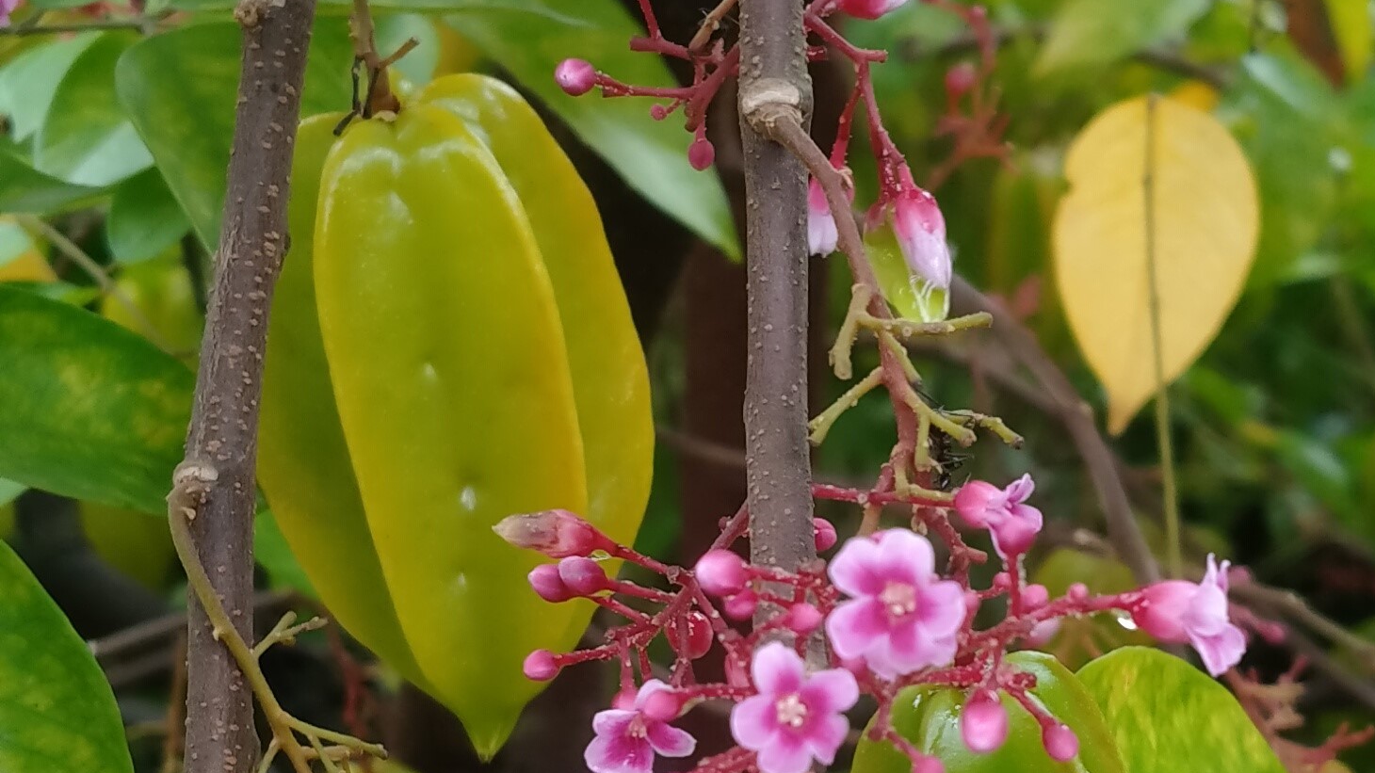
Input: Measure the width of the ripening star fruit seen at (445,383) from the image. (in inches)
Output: Approximately 2.3 inches
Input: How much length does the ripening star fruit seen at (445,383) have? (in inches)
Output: Approximately 4.0 inches
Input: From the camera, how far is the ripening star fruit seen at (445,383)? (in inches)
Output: Approximately 15.7 inches
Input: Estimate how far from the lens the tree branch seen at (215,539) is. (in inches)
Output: Approximately 13.8 inches
